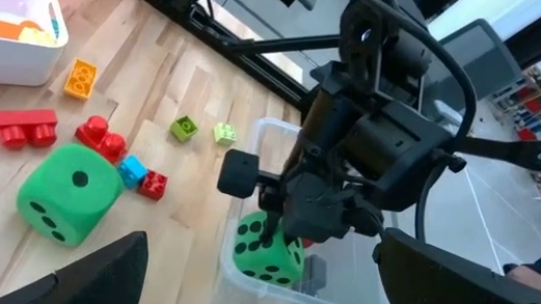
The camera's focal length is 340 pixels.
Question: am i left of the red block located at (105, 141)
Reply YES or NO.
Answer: NO

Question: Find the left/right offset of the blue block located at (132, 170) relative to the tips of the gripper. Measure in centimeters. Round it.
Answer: I'd say 14 cm to the left.

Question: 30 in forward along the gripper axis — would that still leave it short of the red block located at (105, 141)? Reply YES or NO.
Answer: NO

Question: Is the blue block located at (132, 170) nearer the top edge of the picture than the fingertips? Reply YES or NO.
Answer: YES.

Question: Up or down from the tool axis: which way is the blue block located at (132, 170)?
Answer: The gripper should go down.

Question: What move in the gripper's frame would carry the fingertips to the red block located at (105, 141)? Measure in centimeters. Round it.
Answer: Shift 17 cm to the left, 4 cm down and 33 cm forward.

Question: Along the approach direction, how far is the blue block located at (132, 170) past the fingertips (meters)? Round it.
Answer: Around 0.32 m forward.

